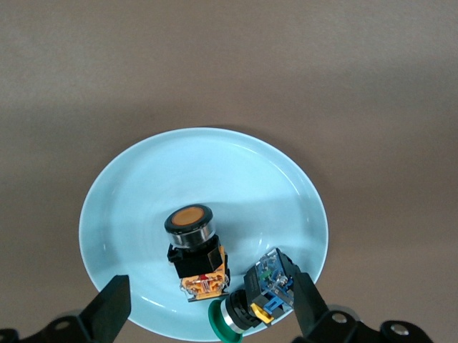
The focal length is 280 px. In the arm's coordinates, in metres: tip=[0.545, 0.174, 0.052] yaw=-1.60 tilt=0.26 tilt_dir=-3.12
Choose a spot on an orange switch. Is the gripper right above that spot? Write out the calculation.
Orange switch: pixel (194, 250)
Going straight down, the gripper lands at: (216, 241)
Gap right in the image ≈ -0.015 m
Gap up in the image ≈ -0.001 m
Image right, in the arm's axes = (cos(yaw), sin(yaw)) = (cos(-1.60), sin(-1.60)) = (-0.029, -1.000)
Image up, in the arm's axes = (-sin(yaw), cos(yaw)) = (1.000, -0.029)
Move = gap right · image right + gap up · image up = -0.015 · (-0.029, -1.000) + (-0.001) · (1.000, -0.029) = (-0.001, 0.015) m
Goal = tip + move = (0.545, 0.174) + (-0.001, 0.015) = (0.544, 0.189) m
Distance to move = √((-0.001)² + 0.015²) = 0.015 m
Lined up (within 0.02 m)? 0.015 < 0.02, so yes
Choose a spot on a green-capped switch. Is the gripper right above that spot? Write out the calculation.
Green-capped switch: pixel (255, 300)
Going straight down, the gripper lands at: (216, 241)
Gap right in the image ≈ 0.028 m
Gap up in the image ≈ -0.044 m
Image right, in the arm's axes = (cos(yaw), sin(yaw)) = (cos(-1.60), sin(-1.60)) = (-0.029, -1.000)
Image up, in the arm's axes = (-sin(yaw), cos(yaw)) = (1.000, -0.029)
Move = gap right · image right + gap up · image up = 0.028 · (-0.029, -1.000) + (-0.044) · (1.000, -0.029) = (-0.045, -0.027) m
Goal = tip + move = (0.545, 0.174) + (-0.045, -0.027) = (0.500, 0.147) m
Distance to move = √((-0.045)² + (-0.027)²) = 0.052 m
Lined up (within 0.02 m)? 0.052 ≥ 0.02, so no
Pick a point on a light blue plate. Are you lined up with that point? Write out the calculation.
Light blue plate: pixel (142, 186)
Going straight down, the gripper lands at: (216, 241)
Gap right in the image ≈ -0.054 m
Gap up in the image ≈ 0.036 m
Image right, in the arm's axes = (cos(yaw), sin(yaw)) = (cos(-1.60), sin(-1.60)) = (-0.029, -1.000)
Image up, in the arm's axes = (-sin(yaw), cos(yaw)) = (1.000, -0.029)
Move = gap right · image right + gap up · image up = -0.054 · (-0.029, -1.000) + 0.036 · (1.000, -0.029) = (0.038, 0.053) m
Goal = tip + move = (0.545, 0.174) + (0.038, 0.053) = (0.583, 0.227) m
Distance to move = √(0.038² + 0.053²) = 0.065 m
Lined up (within 0.02 m)? 0.065 ≥ 0.02, so no
